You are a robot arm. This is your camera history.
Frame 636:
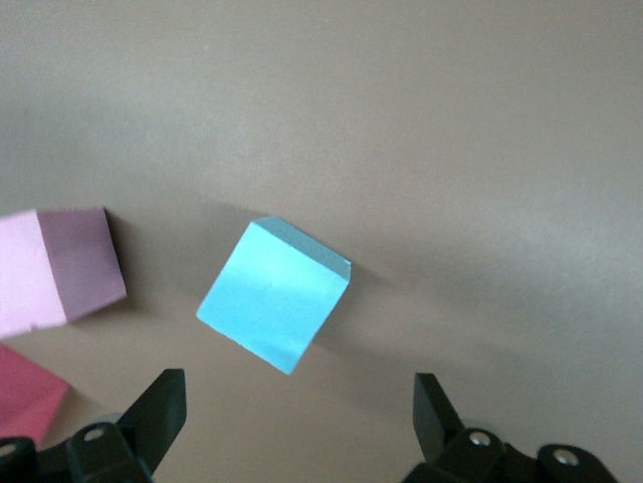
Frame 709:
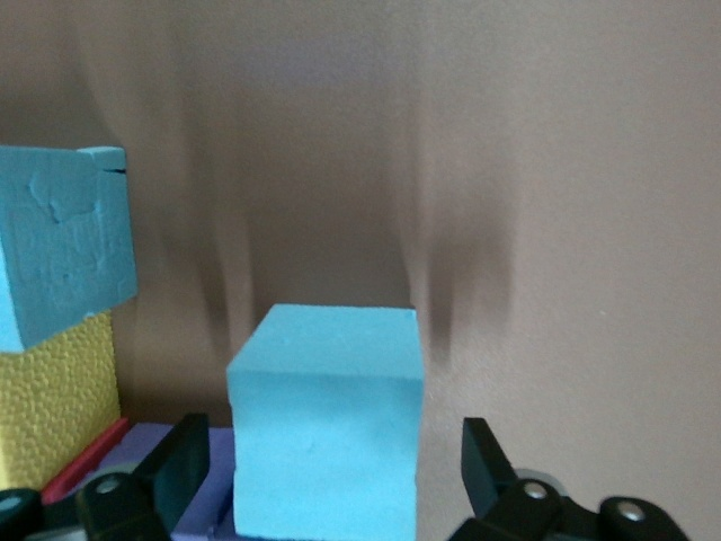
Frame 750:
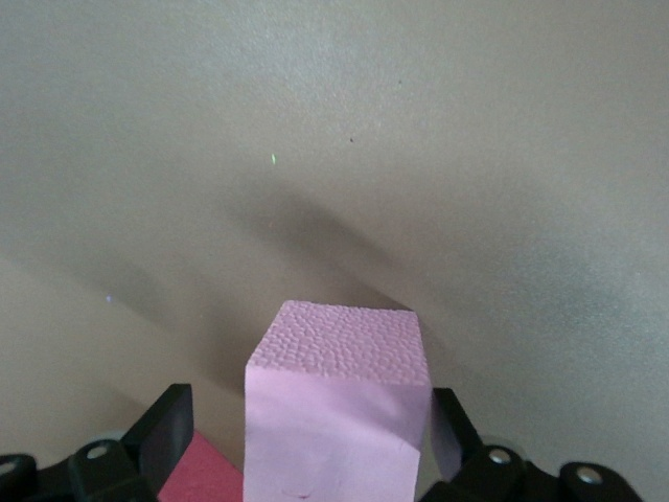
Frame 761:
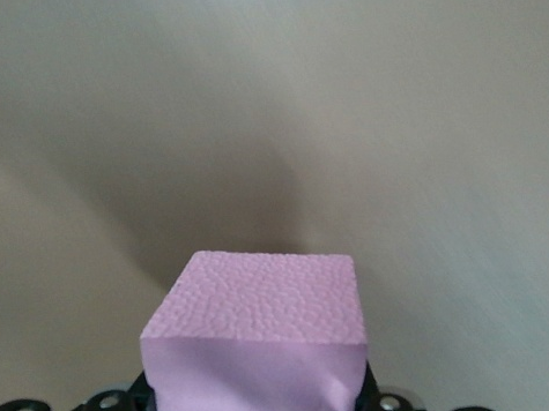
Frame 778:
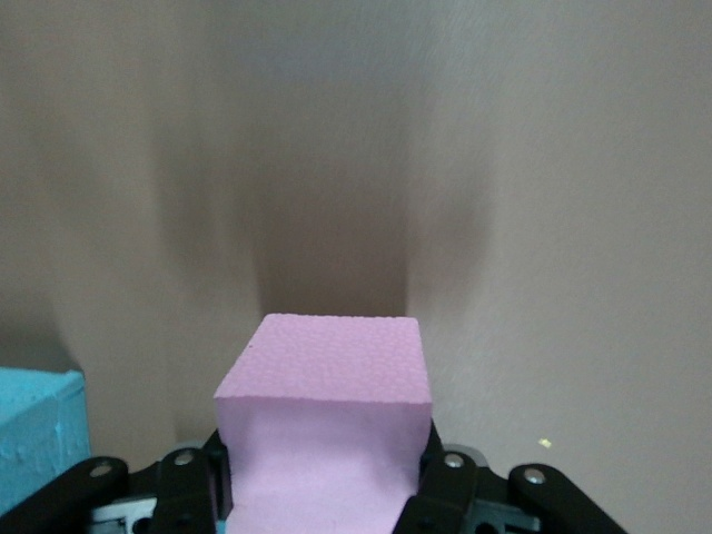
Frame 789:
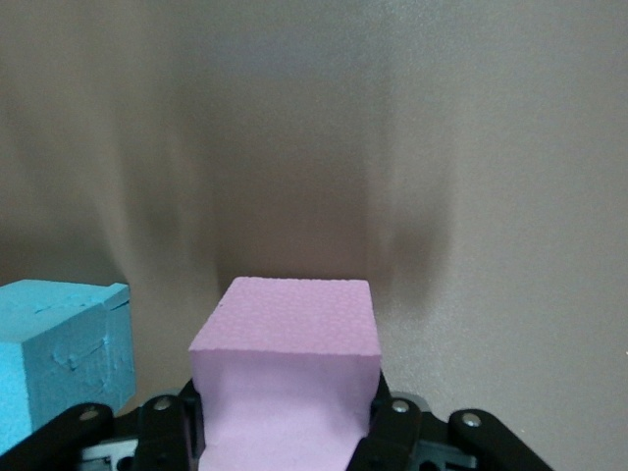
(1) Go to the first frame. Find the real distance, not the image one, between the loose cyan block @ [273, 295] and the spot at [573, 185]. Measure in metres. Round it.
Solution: 0.20 meters
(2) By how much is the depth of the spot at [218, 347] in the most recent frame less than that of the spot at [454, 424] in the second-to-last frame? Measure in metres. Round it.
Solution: 0.09 meters
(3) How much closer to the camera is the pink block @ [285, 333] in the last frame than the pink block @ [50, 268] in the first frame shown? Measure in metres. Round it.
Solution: 0.08 meters
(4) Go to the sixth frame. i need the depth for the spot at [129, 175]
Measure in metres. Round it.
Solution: 0.17 meters
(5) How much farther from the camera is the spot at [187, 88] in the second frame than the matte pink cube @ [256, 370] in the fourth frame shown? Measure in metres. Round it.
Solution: 0.05 meters
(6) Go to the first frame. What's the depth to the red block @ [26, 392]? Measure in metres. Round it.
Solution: 0.26 meters
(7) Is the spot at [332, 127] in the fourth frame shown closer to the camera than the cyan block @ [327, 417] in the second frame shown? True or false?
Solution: false
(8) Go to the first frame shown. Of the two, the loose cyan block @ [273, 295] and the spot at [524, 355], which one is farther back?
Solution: the spot at [524, 355]
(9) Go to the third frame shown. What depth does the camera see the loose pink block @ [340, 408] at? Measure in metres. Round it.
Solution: 0.13 meters
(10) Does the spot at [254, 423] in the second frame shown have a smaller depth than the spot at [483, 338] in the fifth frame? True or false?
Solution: true
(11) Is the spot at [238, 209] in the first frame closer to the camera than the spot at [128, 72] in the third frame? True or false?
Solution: false
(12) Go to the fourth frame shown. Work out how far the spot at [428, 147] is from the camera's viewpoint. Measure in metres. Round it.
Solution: 0.20 meters
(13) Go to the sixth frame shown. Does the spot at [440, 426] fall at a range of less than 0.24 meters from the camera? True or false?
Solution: true
